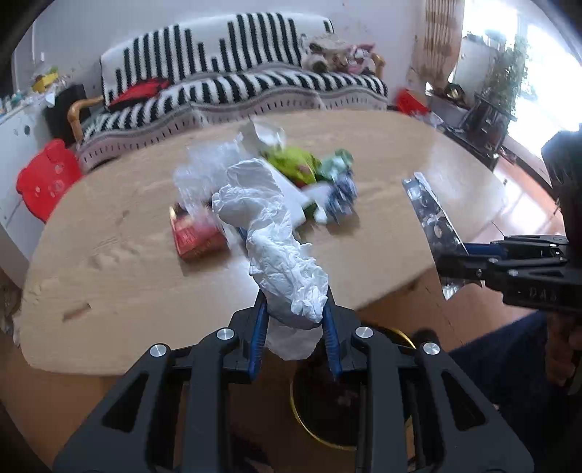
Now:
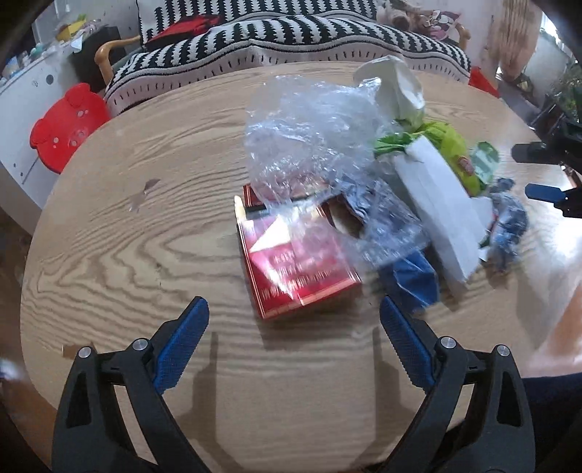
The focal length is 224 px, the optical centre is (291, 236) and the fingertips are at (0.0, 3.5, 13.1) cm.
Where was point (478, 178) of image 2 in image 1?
[317, 174]
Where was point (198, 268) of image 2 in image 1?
[155, 248]
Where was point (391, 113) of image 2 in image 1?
[256, 152]
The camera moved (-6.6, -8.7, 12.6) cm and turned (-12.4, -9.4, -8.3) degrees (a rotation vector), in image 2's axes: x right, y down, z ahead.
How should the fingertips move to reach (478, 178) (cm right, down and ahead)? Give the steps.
In image 1: (317, 174)
Lens distortion: too large to triangulate
Depth by eye ~ 14.3 cm
Right of the camera ~ 16.8 cm
Down from the camera ~ -5.2 cm
From the fingertips = (right, down, depth) - fingertips = (16.8, -5.2, 14.3) - (0.0, 3.5, 13.1) = (16.8, -8.7, 1.2) cm
Between the fingers? no
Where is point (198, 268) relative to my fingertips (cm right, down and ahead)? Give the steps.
In image 1: (155, 248)
Lens distortion: noticeable, but triangulation still works here
With the camera's turn undone = (155, 248) rotated by (12.4, 9.4, 8.3) degrees = (202, 184)
Parallax in y = 184 - 268 = -84 px
Pixels from centre = 184 - 236 = -52 px
Depth = (focal length * move down - pixels from centre * move ahead) / parallax = (224 * (-8.7) - (-52) * 12.6) / (-84) = (-1948.8 - (-655.2)) / (-84) = -1293.6 / (-84) = 15.4 cm
Right of the camera ~ -7.0 cm
Down from the camera ~ 2.4 cm
From the fingertips = (right, down, depth) - fingertips = (-7.0, 2.4, 15.4) - (0.0, 3.5, 13.1) = (-7.0, -1.1, 2.3) cm
Between the fingers? no
